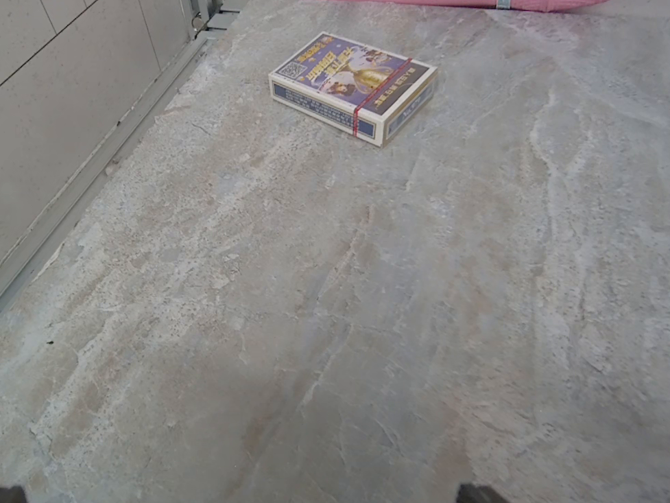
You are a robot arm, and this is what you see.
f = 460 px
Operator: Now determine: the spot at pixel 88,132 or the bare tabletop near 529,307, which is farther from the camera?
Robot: the spot at pixel 88,132
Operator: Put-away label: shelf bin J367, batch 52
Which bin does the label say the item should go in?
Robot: Bin J367
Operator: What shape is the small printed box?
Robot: A flat rectangular box
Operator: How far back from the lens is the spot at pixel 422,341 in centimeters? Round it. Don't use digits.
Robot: twenty-one centimetres
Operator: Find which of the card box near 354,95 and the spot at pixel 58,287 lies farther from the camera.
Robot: the card box near 354,95
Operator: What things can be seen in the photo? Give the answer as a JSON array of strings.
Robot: ["small printed card box", "grey marbled surface", "pink object at the top edge", "pale tiled wall", "light grey edge strip"]
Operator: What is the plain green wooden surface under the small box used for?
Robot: The surface isn't plain green wood; it is grey with a marbled, stone-like pattern.
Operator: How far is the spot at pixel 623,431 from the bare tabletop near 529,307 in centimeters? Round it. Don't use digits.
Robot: five centimetres
